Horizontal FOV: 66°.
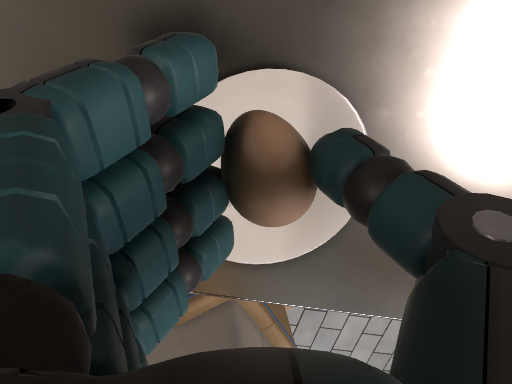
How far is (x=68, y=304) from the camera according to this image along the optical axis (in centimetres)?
5.7

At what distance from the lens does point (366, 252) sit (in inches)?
12.71

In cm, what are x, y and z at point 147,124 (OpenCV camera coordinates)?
(-3.3, -2.0, 12.0)

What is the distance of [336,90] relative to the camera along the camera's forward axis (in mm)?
241

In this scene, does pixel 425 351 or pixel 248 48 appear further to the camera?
pixel 248 48

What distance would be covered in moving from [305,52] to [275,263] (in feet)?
0.525

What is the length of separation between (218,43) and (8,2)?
0.112 metres

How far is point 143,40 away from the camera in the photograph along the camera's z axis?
22.8cm

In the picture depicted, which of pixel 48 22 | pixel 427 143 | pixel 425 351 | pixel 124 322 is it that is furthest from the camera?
pixel 427 143

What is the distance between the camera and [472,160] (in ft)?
0.970

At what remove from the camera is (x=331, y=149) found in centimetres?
15.6

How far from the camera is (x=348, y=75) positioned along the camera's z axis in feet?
0.831

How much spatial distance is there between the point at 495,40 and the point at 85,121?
0.263m

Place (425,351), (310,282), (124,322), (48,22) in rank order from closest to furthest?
(425,351) < (124,322) < (48,22) < (310,282)

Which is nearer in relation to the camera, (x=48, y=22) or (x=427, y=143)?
(x=48, y=22)

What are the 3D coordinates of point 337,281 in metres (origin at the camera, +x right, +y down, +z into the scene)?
(0.068, 0.075, 0.333)

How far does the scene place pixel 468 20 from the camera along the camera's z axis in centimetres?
24.7

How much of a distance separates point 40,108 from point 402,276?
0.318m

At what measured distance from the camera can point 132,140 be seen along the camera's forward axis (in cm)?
11.7

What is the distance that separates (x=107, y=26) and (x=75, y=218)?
183mm

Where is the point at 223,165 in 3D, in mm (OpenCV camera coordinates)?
(-14, -11, 168)

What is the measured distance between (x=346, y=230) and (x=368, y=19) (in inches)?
5.96

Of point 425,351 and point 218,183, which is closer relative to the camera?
point 425,351
